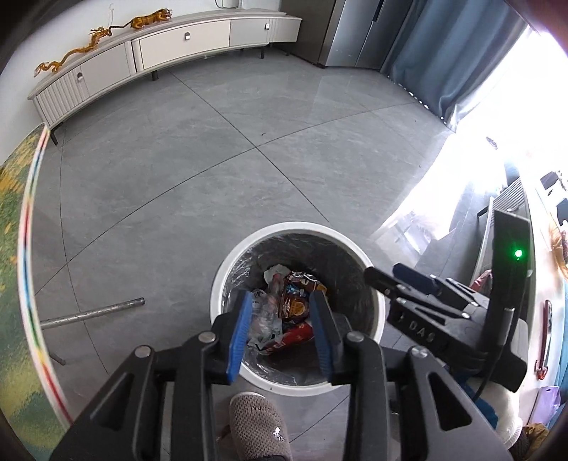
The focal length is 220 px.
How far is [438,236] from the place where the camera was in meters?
0.730

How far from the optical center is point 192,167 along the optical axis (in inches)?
26.34

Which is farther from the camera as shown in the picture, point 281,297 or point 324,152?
point 324,152

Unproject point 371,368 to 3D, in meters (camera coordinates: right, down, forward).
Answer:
(0.032, 0.047, 0.063)

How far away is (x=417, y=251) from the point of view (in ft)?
2.218

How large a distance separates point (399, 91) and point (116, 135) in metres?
2.111

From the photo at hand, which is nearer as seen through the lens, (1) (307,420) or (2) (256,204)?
(1) (307,420)

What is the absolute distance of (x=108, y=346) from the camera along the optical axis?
15.43 inches

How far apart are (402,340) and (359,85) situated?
1.597 metres

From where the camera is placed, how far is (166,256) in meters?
0.532

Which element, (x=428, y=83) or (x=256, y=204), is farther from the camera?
(x=428, y=83)

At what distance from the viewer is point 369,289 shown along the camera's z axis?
313 millimetres

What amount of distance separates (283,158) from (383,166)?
0.445 m

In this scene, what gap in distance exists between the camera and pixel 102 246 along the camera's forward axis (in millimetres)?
502

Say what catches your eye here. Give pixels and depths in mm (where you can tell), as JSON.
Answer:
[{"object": "glossy tiled floor", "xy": [213, 170], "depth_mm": 677}, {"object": "long white cabinet", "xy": [149, 61]}]

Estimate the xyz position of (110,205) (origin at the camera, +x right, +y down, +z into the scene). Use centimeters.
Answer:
(-57.4, -11.3, 56.2)

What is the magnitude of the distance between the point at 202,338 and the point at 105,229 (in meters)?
0.689

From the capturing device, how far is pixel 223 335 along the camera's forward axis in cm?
8.9
